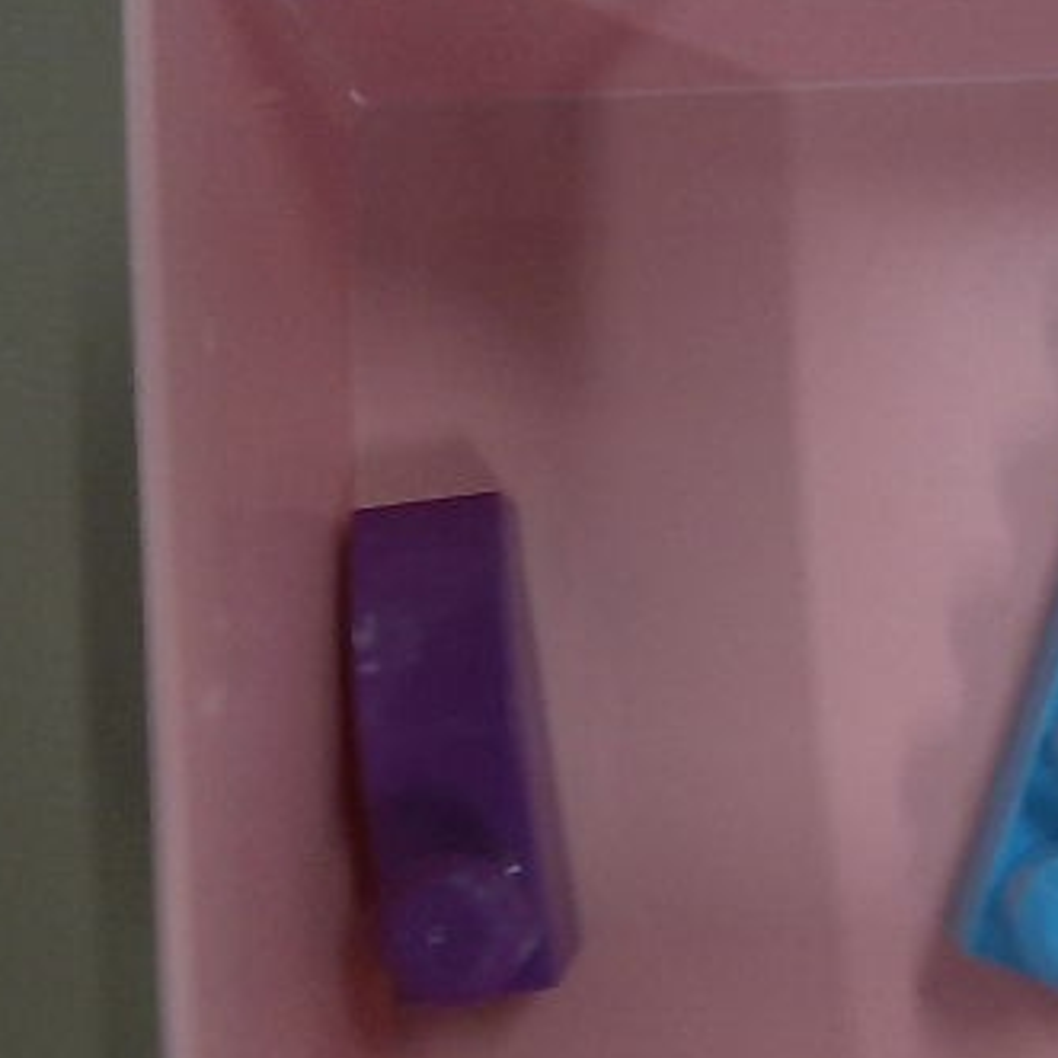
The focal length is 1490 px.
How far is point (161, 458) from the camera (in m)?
0.218
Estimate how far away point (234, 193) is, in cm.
25.3
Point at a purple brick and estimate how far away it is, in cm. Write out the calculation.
Location: (449, 711)
Endpoints: (422, 504), (488, 999)
Apparent size = √((488 - 422)² + (999 - 504)²) = 499 px
Physical size ≈ 9.4 cm
Distance from the camera = focal length × physical size / apparent size = 1490 × 9.4 / 499 = 28.1 cm
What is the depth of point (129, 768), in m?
0.318
